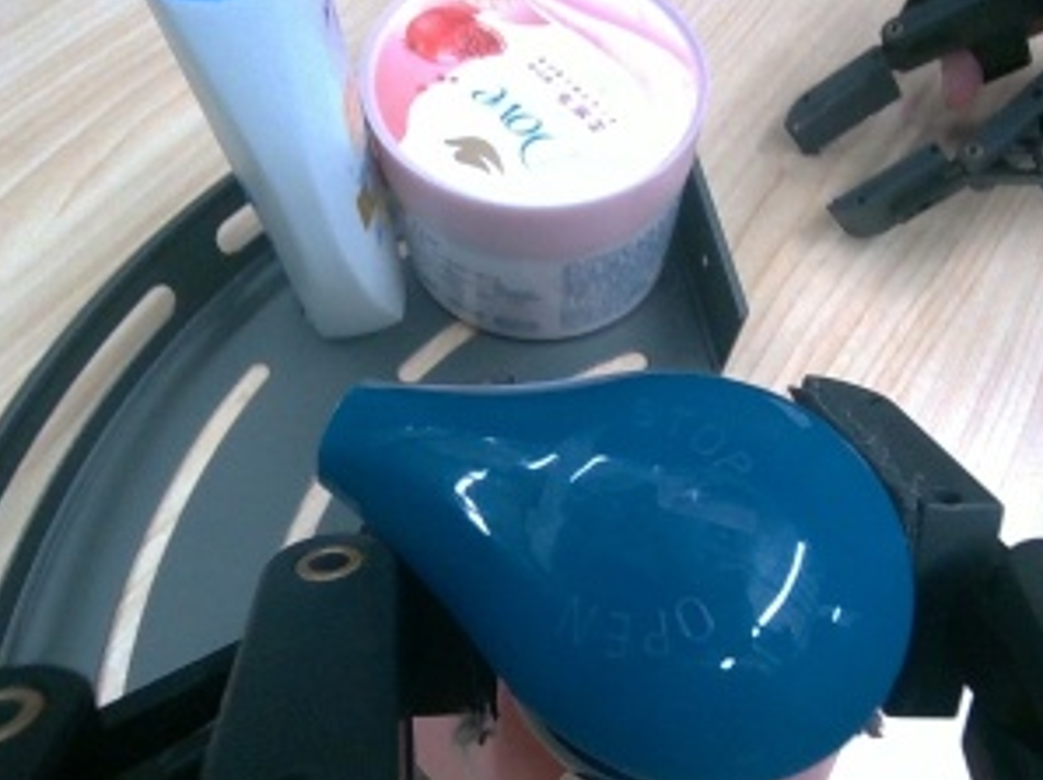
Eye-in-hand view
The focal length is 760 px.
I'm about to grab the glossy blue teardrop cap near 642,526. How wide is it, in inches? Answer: About 1.9 in across.
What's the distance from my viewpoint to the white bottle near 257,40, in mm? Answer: Depth: 139 mm.
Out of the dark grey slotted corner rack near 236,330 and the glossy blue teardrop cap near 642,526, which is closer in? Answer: The glossy blue teardrop cap is closer to the camera.
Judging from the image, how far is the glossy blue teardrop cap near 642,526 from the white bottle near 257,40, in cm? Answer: My estimate is 12.3 cm.
